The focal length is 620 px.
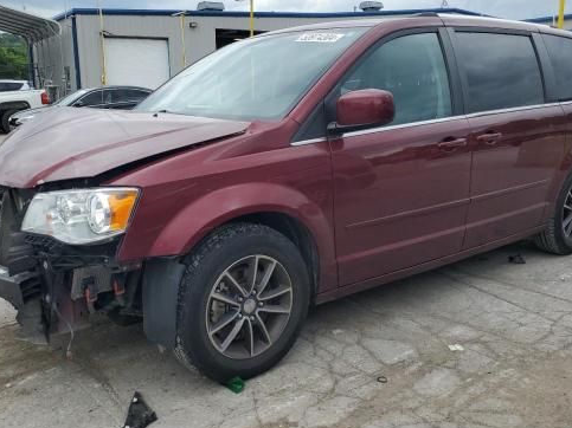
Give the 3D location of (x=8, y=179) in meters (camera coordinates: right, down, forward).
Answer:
(-1.34, -0.17, 3.04)

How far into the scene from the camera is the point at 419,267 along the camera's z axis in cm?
396

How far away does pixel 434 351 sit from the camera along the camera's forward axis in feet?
11.4

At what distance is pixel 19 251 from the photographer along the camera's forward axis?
2913 mm

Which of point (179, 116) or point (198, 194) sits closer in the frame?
point (198, 194)

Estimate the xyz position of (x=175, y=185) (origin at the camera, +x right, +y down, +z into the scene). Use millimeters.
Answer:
(-497, -131, 2836)

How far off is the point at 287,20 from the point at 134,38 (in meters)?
6.83

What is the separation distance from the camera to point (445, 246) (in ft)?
13.3

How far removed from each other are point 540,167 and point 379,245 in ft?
5.82

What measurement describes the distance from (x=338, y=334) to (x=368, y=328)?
209 millimetres

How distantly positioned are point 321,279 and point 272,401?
0.75 metres

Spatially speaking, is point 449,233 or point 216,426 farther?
point 449,233

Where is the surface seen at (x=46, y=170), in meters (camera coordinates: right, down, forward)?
(-1.10, -0.20, 2.89)

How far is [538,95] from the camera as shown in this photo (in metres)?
4.64

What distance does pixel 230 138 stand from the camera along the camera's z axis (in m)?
3.08

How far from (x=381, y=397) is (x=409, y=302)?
4.37 feet

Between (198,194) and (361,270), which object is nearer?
(198,194)

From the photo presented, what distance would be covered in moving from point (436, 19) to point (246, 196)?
1.96 meters

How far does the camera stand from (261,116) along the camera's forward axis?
337 centimetres

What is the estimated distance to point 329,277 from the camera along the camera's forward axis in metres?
3.47

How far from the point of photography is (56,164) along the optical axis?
9.53 ft
